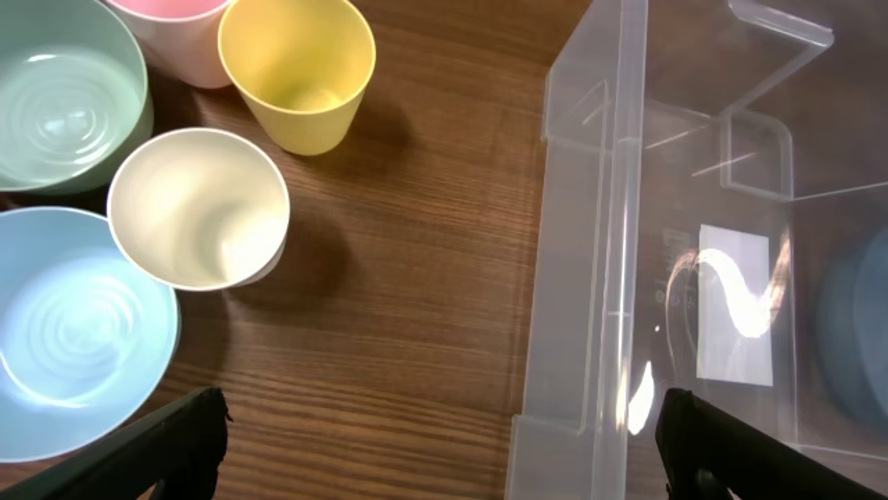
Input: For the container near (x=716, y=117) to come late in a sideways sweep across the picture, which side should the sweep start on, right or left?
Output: Left
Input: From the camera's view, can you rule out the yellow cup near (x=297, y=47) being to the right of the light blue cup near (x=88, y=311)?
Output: No
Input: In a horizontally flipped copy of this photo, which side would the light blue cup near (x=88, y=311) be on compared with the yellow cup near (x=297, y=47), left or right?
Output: Right
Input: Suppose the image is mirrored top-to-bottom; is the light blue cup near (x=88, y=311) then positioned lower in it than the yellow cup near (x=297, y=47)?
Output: No
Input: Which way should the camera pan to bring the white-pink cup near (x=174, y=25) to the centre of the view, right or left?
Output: Left
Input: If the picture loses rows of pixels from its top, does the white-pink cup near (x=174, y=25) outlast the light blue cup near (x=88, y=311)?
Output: No
